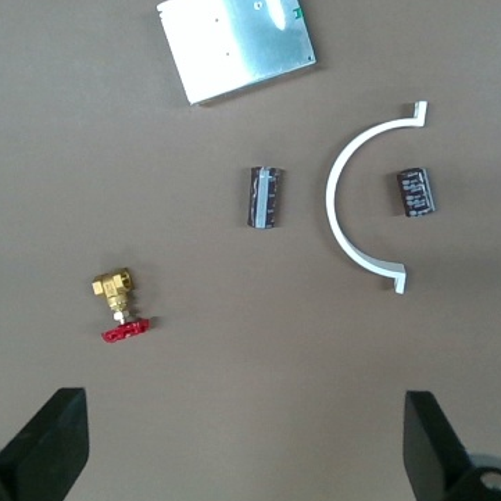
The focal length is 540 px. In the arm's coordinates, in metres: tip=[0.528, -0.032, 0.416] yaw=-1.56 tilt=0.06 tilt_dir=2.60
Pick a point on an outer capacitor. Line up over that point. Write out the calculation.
Outer capacitor: at (264, 176)
Where the gripper would land: (283, 218)
Offset right in the image ≈ -0.017 m
Offset up in the image ≈ 0.047 m
Image right, in the arm's axes = (cos(yaw), sin(yaw)) = (cos(-1.56), sin(-1.56)) = (0.011, -1.000)
Image up, in the arm's axes = (-sin(yaw), cos(yaw)) = (1.000, 0.011)
Move = offset right · image right + offset up · image up = -0.017 · (0.011, -1.000) + 0.047 · (1.000, 0.011) = (0.047, 0.018) m
Target = tip + move = (0.528, -0.032) + (0.047, 0.018) = (0.575, -0.014) m
Distance to move = √(0.047² + 0.018²) = 0.050 m
Lined up already (within 0.02 m)? 0.050 ≥ 0.02, so no
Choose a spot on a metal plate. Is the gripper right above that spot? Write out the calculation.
Metal plate: at (236, 31)
Where the gripper would land: (283, 218)
Offset right in the image ≈ -0.040 m
Offset up in the image ≈ 0.188 m
Image right, in the arm's axes = (cos(yaw), sin(yaw)) = (cos(-1.56), sin(-1.56)) = (0.011, -1.000)
Image up, in the arm's axes = (-sin(yaw), cos(yaw)) = (1.000, 0.011)
Move = offset right · image right + offset up · image up = -0.040 · (0.011, -1.000) + 0.188 · (1.000, 0.011) = (0.188, 0.042) m
Target = tip + move = (0.528, -0.032) + (0.188, 0.042) = (0.716, 0.010) m
Distance to move = √(0.188² + 0.042²) = 0.193 m
Lined up (within 0.02 m)? 0.193 ≥ 0.02, so no
